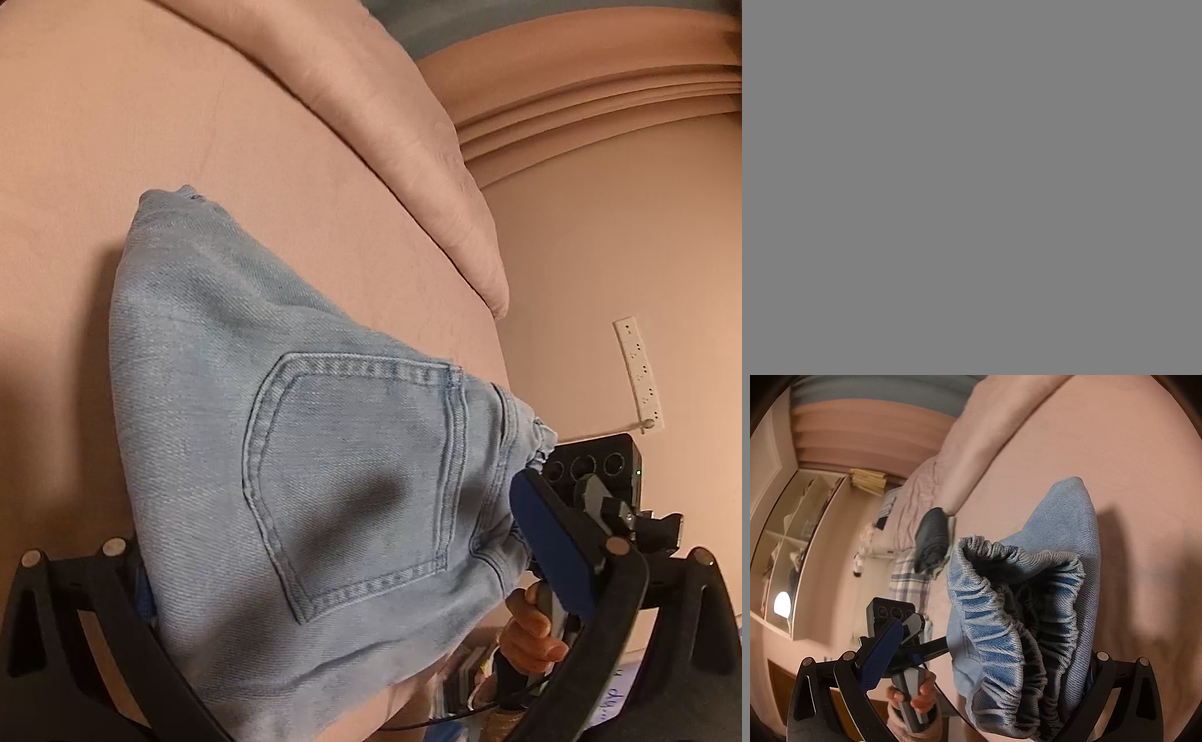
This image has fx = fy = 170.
point-to-point distance the dark folded garment near (931, 536)–point (993, 608) (centimetres): 55.2
closer to camera (the dark folded garment near (931, 536) vs point (993, 608)): point (993, 608)
point (966, 581) / point (903, 491) distance (centimetres): 122.1
depth offset point (903, 491) relative to point (976, 628) (centimetres): 98.1
point (966, 581) range from camera (centimetres): 6.9
distance from point (982, 483) to point (976, 628) (centimetres): 48.5
point (983, 442) distance from viewpoint (centimetres): 38.1
